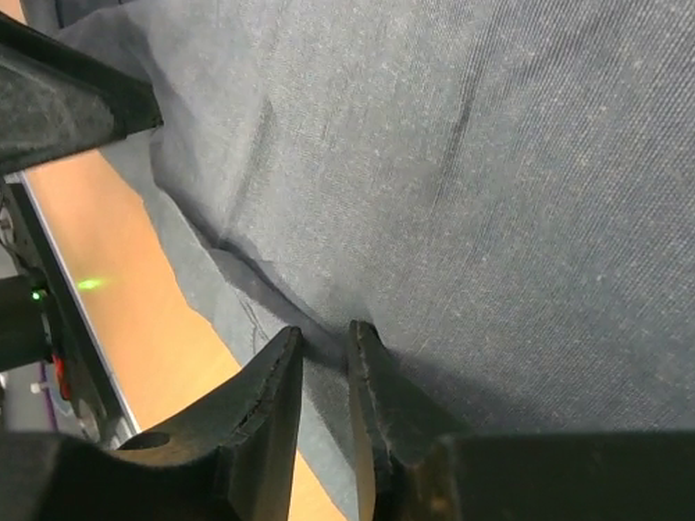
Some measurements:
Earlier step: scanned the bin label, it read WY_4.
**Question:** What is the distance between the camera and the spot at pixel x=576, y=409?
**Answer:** 0.098 m.

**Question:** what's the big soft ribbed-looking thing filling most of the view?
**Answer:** a piece of fabric, maybe clothing

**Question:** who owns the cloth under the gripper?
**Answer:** Can't tell who owns it from a photo.

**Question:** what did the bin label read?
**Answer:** WY_4

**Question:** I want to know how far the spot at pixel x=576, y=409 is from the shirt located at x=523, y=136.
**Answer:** 0.049 m.

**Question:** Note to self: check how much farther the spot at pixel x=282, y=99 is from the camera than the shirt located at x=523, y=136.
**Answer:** 0.048 m.

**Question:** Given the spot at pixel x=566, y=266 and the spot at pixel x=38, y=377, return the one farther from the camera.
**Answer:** The spot at pixel x=38, y=377.

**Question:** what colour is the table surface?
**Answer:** orange-tan

